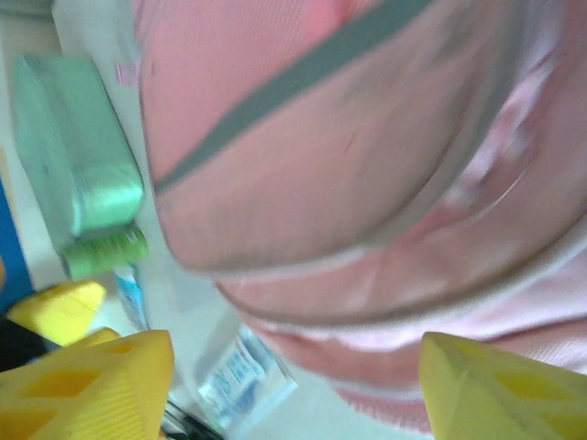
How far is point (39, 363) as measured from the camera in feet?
0.237

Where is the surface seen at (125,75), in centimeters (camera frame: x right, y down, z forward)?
(-22.2, -19.3, 47.7)

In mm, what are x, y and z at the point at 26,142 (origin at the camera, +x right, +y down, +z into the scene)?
(-428, -125, 575)

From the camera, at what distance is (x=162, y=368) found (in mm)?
88

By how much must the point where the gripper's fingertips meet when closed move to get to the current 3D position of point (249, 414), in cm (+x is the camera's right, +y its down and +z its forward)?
(-5.2, 20.3, 34.0)

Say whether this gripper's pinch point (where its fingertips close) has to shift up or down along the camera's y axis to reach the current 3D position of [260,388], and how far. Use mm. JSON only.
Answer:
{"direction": "down", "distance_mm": 154}

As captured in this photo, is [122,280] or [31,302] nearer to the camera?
[31,302]

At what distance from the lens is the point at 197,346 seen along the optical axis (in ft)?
1.646

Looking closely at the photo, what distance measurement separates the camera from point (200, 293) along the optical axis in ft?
1.509

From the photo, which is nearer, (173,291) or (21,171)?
(173,291)

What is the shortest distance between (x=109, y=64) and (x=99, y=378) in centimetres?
55.1

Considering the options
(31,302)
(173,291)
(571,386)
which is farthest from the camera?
(173,291)

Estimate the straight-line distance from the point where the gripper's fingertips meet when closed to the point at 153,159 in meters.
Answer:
0.176

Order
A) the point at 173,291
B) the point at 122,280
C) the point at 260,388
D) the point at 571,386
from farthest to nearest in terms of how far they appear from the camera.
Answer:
the point at 122,280, the point at 173,291, the point at 260,388, the point at 571,386

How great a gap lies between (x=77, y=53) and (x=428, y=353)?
2.290 ft

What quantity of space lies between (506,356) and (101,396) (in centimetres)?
8.0

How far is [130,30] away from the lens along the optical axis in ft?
1.422

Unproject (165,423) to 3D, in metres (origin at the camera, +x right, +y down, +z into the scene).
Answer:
(-0.237, 0.383, 0.670)

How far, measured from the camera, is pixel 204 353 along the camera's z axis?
49.0 cm

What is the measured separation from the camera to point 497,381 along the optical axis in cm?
6.8

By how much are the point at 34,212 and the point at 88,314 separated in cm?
46.8

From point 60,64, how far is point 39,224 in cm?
29.8

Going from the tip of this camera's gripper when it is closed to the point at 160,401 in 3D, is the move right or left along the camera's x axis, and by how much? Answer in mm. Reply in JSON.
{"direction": "left", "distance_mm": 34}

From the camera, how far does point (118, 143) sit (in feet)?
1.641

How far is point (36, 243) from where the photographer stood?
2.106 feet

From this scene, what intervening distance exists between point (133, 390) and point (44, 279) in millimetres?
714

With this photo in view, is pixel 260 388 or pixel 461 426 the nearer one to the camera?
pixel 461 426
